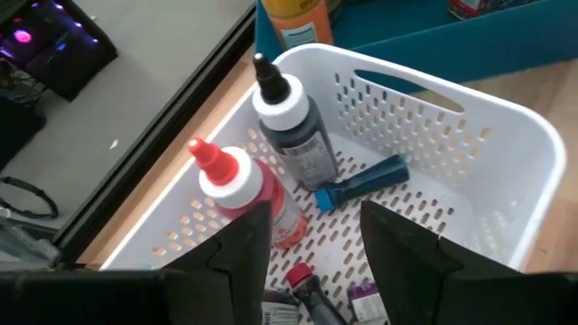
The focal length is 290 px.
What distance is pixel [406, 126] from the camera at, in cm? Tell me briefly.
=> Close to 17.8 centimeters.
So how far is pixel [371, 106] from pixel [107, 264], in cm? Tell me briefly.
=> Around 17.3 centimeters.
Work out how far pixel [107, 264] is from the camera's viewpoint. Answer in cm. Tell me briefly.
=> Around 14.8 centimeters.
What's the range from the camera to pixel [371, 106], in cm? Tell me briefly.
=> Estimated at 18.4 centimeters.
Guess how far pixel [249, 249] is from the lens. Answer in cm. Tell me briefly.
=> 7.4 centimeters.
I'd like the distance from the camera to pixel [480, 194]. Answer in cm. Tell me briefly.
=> Looks like 17.4 centimeters.
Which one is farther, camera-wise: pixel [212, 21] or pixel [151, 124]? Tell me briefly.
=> That would be pixel [212, 21].
